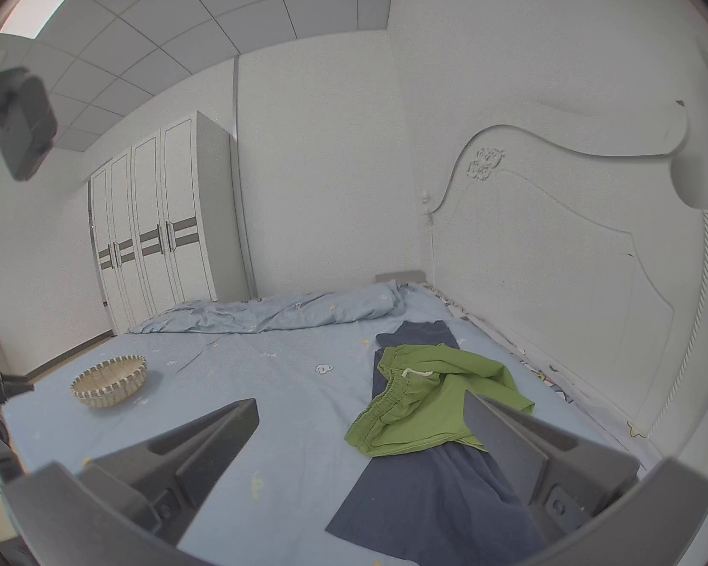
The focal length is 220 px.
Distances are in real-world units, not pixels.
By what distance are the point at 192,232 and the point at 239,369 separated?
1310 millimetres

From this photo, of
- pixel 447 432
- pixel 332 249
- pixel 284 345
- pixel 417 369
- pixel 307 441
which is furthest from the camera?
pixel 332 249

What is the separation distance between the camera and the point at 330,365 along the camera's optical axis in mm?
603

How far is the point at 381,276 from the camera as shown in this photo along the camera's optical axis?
183.2 cm

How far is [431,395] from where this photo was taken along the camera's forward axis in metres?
0.389

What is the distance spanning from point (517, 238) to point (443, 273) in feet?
2.069

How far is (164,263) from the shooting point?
144.3 cm

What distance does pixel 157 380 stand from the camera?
52.9 cm

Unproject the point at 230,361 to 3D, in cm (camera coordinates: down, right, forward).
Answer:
(26.1, -41.3, 65.8)

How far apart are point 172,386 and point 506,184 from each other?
3.698 ft

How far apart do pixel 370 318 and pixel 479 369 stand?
0.550m

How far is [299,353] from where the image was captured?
0.691m

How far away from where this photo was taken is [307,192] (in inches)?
71.82

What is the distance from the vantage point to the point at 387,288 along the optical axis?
42.42 inches

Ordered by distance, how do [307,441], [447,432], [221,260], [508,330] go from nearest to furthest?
[447,432], [307,441], [508,330], [221,260]

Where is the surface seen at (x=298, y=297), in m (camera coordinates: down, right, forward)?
(0.075, -0.285, 1.107)

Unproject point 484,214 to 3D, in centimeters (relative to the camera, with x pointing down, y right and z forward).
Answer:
(-22.8, 42.8, 64.8)

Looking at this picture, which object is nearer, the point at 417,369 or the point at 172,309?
the point at 417,369

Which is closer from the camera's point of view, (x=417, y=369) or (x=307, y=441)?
(x=307, y=441)

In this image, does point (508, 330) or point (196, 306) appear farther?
point (196, 306)

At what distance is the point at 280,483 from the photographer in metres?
0.258

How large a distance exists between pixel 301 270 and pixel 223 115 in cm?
171.8

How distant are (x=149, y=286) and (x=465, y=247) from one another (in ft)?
7.586
